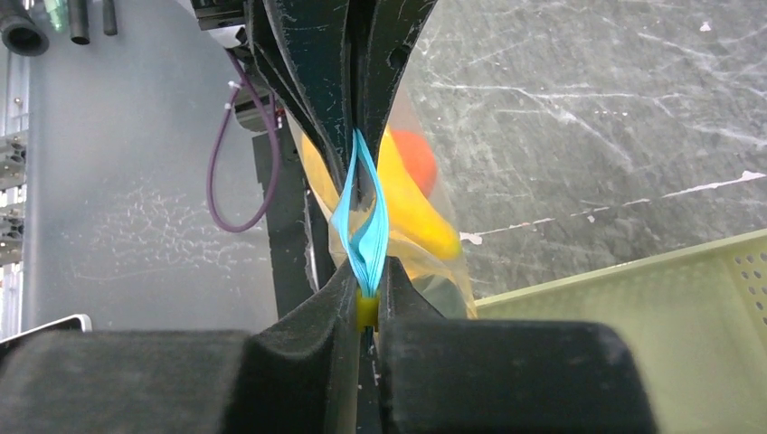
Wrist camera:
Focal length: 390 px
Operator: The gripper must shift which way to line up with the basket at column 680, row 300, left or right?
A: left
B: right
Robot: B
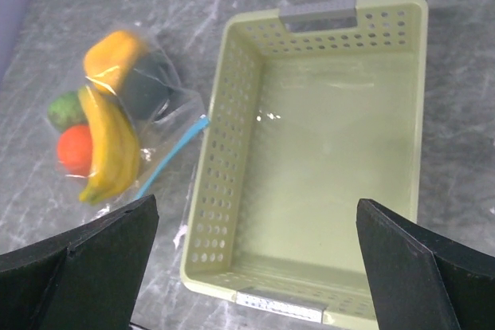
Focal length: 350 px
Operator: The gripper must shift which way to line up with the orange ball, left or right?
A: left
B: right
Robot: A
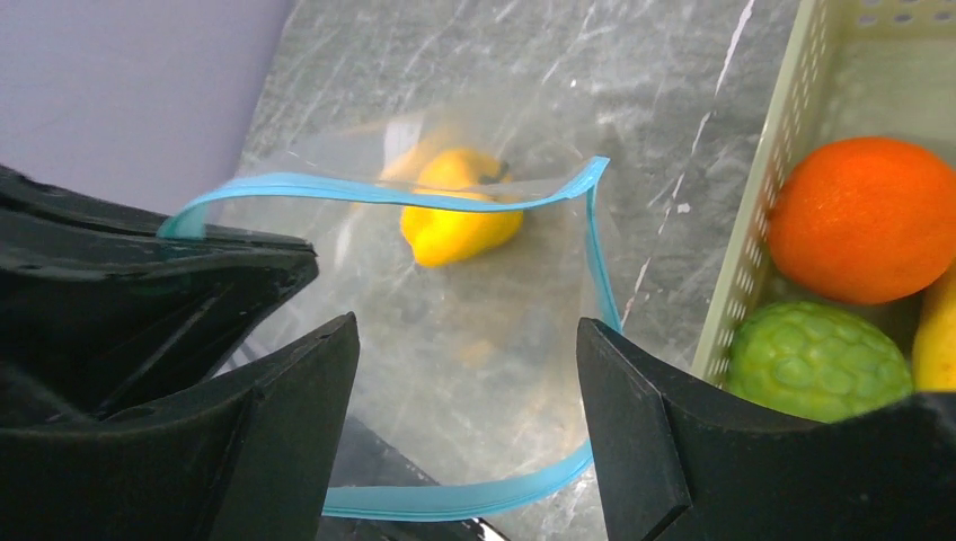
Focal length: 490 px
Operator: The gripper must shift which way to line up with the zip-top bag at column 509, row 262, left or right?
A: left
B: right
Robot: B
